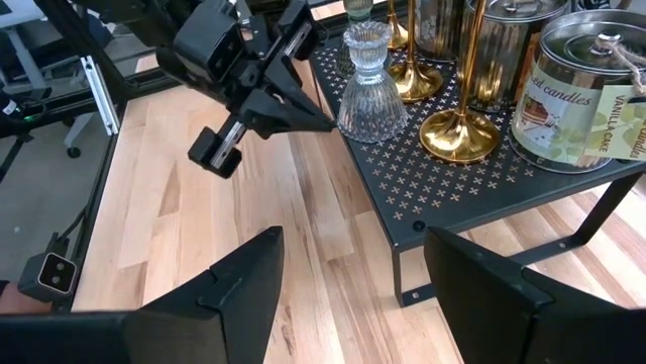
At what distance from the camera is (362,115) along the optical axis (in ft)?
1.022

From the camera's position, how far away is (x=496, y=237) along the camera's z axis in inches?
14.76

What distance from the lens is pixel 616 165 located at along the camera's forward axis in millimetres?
250

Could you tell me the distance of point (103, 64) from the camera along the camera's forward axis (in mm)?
652

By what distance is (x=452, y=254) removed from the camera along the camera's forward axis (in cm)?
8.6

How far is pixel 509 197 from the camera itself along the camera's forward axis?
25.0 cm

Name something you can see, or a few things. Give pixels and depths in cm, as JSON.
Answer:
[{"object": "labelled candle tin", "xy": [579, 91], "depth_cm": 20.5}]

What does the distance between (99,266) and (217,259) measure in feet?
0.569

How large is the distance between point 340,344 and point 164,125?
0.519 m

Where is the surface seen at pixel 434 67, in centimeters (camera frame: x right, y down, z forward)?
(12.0, -13.2, 37.1)

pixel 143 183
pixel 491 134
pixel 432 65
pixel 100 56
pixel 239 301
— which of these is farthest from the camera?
pixel 100 56

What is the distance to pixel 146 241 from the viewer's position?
1.498 feet

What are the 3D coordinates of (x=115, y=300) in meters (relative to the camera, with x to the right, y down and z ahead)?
(-0.268, 0.146, 0.405)

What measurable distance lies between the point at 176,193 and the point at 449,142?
1.352 feet

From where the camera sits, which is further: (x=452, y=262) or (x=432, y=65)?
(x=432, y=65)

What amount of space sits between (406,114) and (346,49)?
0.159m

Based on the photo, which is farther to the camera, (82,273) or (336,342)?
(82,273)

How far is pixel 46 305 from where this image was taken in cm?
40.1
